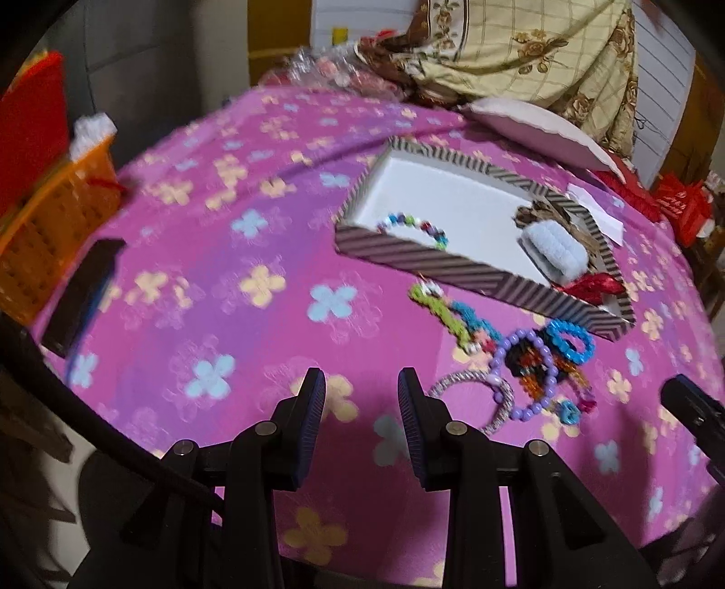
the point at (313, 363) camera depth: 18.9 cm.
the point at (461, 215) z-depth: 30.3 cm.
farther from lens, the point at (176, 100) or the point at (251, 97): The point at (176, 100).
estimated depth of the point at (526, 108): 42.4 cm.
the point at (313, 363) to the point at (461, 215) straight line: 23.9 cm.
